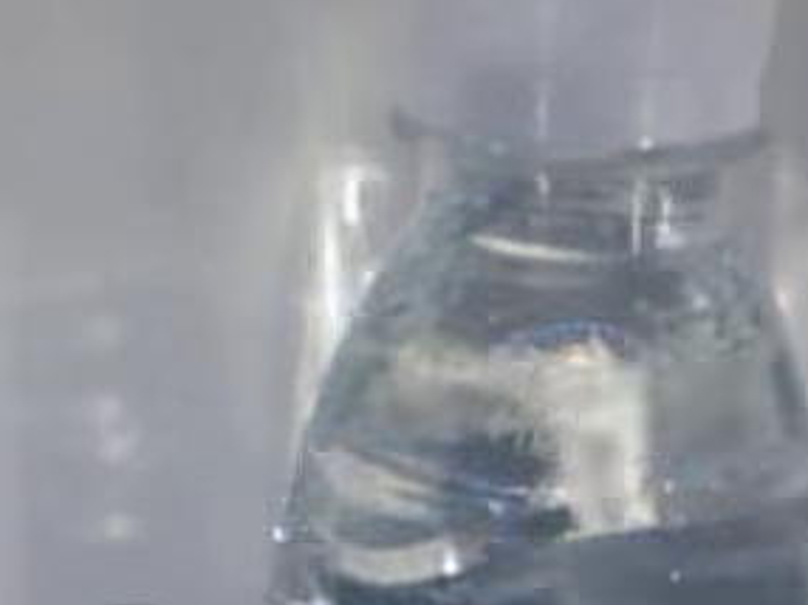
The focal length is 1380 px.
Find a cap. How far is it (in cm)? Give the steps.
Pixel: (586, 26)
Endpoints: (410, 11), (770, 44)
Size in the image = sqrt((770 - 410)^2 + (44 - 11)^2) = 362 px
Actual size: about 3.8 cm
Depth = focal length * actual size / size in the image = 1380 * 3.8 / 362 = 14.5 cm
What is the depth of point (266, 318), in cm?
16.2
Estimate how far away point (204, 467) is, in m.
0.170
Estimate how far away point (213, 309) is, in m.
0.162
